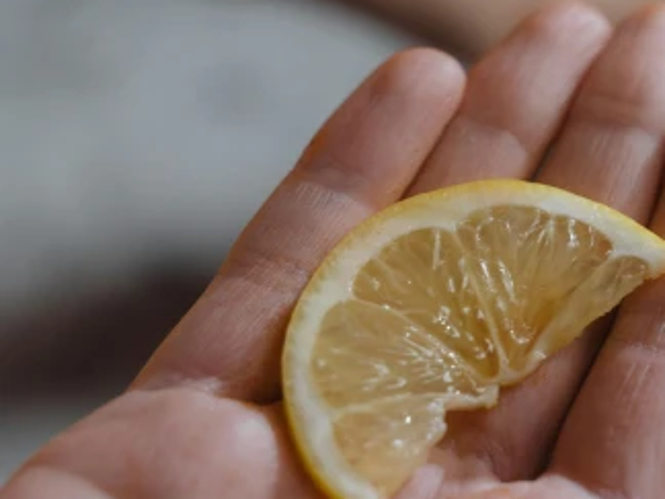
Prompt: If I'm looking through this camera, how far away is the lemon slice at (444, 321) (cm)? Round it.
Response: That's 32 centimeters.

